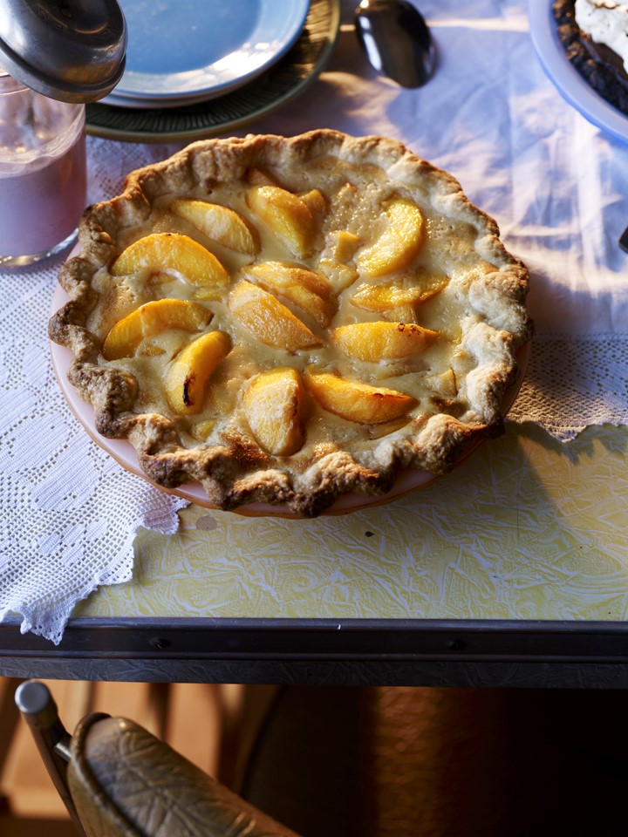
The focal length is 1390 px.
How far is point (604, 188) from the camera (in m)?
0.878
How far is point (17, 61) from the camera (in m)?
0.686
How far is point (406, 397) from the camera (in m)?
0.708
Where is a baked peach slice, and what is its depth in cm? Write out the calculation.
Position in the image: (171, 259)
Opposite edges: (120, 253), (224, 268)
Size in pixels = √((224 − 120)² + (268 − 253)²) = 105 px
True size ≈ 5.6 cm
Distance from the camera = focal length × true size / size in pixels = 1390 × 5.6 / 105 = 74.1 cm
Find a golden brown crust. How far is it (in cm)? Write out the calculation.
Position in the image: (321, 454)
Opposite edges: (49, 329), (527, 315)
Size in pixels = √((527 − 49)² + (329 − 315)²) = 478 px
True size ≈ 25.2 cm
Distance from the camera = focal length × true size / size in pixels = 1390 × 25.2 / 478 = 73.3 cm
